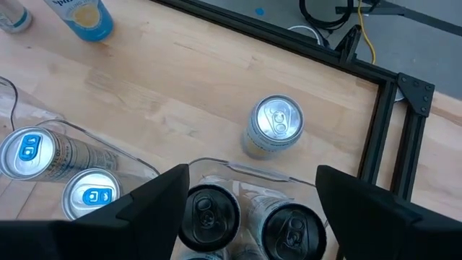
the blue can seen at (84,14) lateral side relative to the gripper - Left.
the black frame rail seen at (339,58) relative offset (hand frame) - 17.2 cm right; 3.3 cm up; 32.1 cm forward.
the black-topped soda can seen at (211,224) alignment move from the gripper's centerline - 2.8 cm left; 8.4 cm down.
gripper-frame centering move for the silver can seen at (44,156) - 19.1 cm left; 4.4 cm down.
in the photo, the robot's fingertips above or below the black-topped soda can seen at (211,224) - Above.
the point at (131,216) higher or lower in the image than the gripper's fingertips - Lower.
